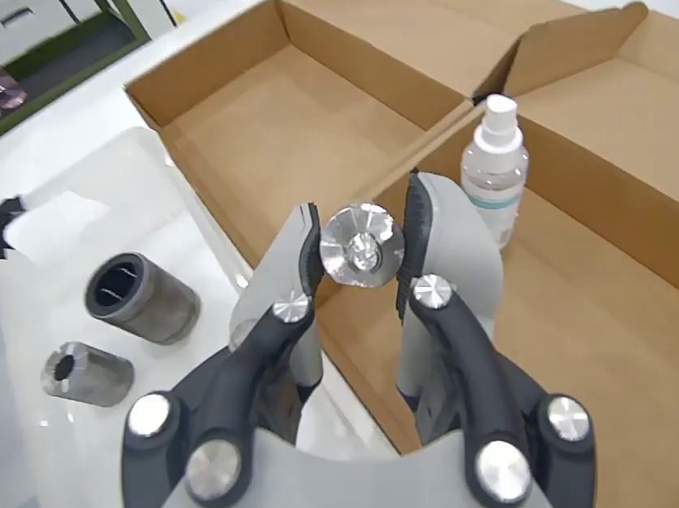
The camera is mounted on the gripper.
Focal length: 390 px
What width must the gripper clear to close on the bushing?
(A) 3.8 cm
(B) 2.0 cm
A

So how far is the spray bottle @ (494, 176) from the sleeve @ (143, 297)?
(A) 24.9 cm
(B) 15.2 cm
A

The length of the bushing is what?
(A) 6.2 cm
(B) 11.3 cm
A

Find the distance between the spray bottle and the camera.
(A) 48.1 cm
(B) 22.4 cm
B

